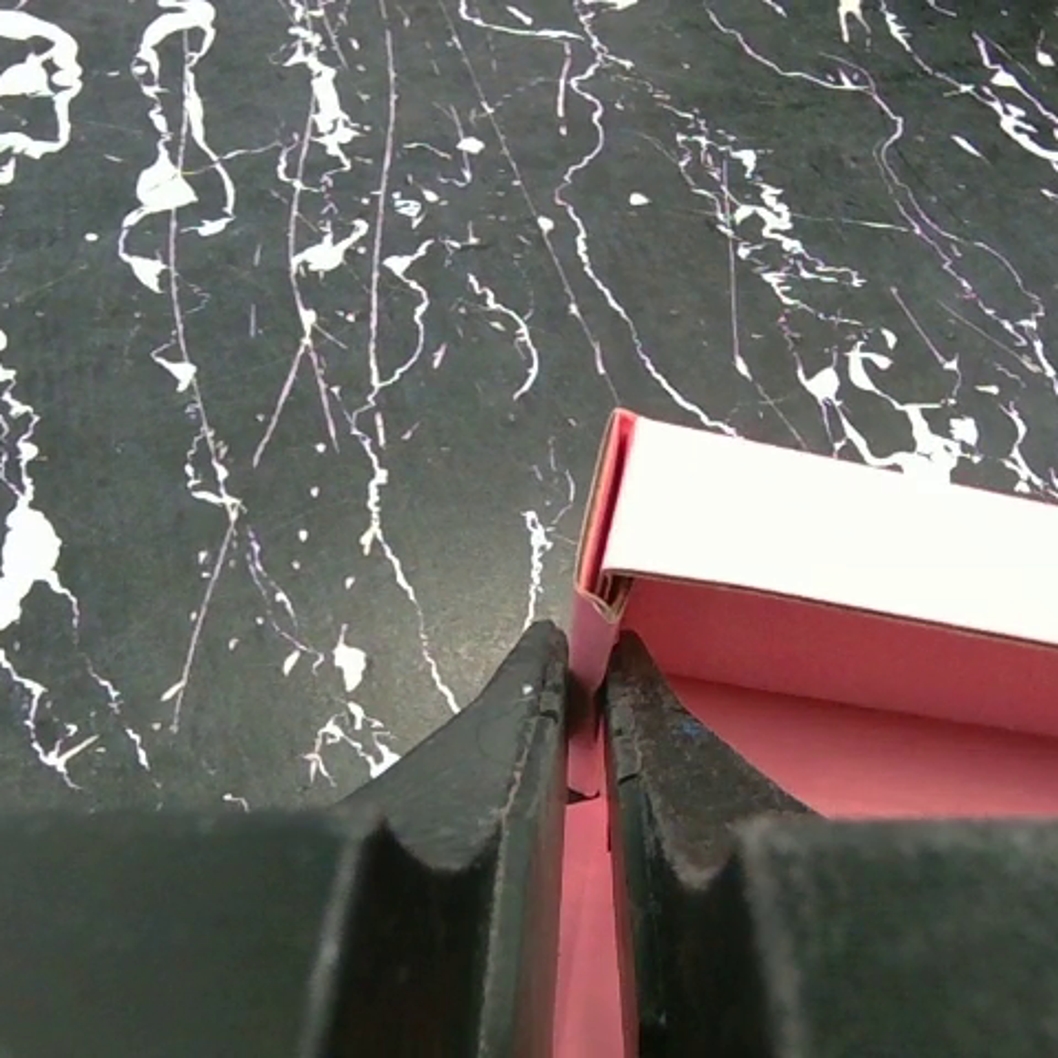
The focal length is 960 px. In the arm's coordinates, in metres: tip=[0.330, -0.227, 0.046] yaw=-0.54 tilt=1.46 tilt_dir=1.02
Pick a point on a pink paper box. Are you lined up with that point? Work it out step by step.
Pink paper box: at (997, 618)
Where the gripper would land, going straight down: (584, 651)
Error right in the picture ≈ 0.040 m
Error up in the picture ≈ -0.019 m, after correcting for the viewing angle (in raw pixels, the point is above the landing spot)
Picture right, in the arm's axes = (cos(yaw), sin(yaw)) = (cos(-0.54), sin(-0.54)) = (0.858, -0.514)
Picture up, in the arm's axes = (-sin(yaw), cos(yaw)) = (0.514, 0.858)
Move = error right * picture right + error up * picture up = 0.040 * (0.858, -0.514) + (-0.019) * (0.514, 0.858) = (0.025, -0.037) m
Goal = tip + move = (0.330, -0.227) + (0.025, -0.037) = (0.355, -0.264) m
Length of the move = sqrt(0.025^2 + (-0.037)^2) = 0.045 m
Lined up (within 0.02 m)? 0.045 >= 0.02, so no
